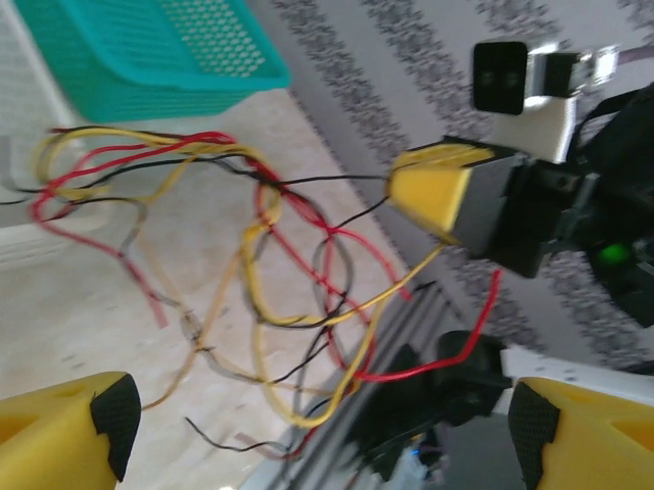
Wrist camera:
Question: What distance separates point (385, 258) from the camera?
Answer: 26.7 inches

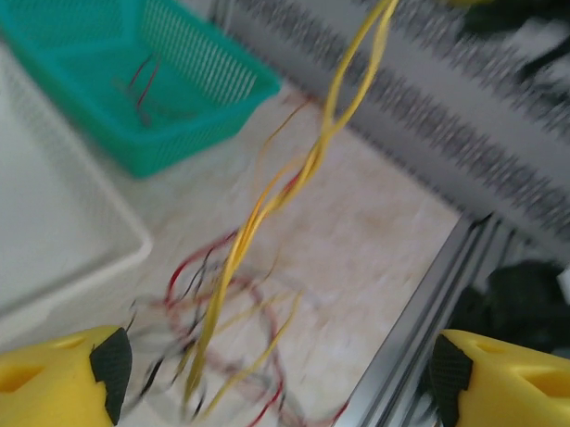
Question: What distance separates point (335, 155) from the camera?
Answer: 25.1 inches

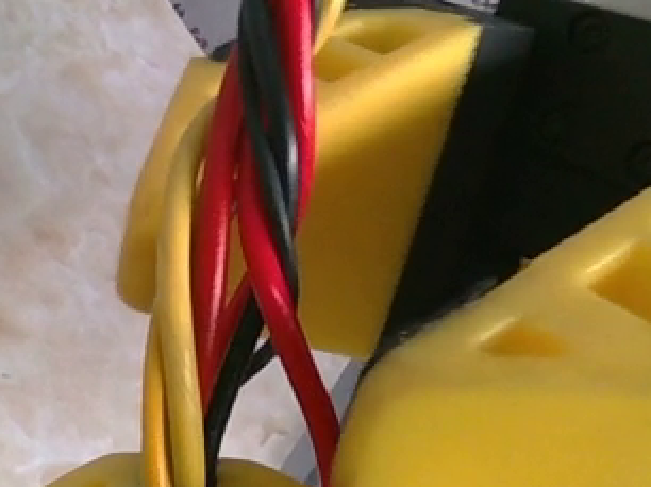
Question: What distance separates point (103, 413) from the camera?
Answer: 14.9 inches

